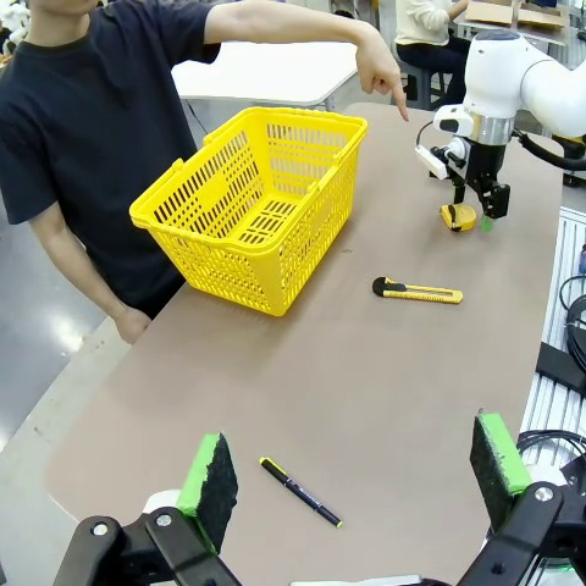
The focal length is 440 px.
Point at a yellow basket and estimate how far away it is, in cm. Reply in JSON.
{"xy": [247, 214], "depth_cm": 84.7}
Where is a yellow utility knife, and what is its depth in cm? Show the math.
Pixel: (386, 287)
Edge pixels: (372, 286), (462, 295)
Size in the image = sqrt((462 - 372)**2 + (295 - 286)**2) = 90 px
Actual size ~ 14.5 cm
Distance = focal length * actual size / size in the image = 440 * 14.5 / 90 = 70.9 cm
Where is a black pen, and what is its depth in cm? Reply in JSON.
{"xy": [266, 463], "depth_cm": 53.2}
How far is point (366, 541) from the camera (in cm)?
46.6
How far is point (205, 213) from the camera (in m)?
0.74
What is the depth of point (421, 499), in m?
0.49
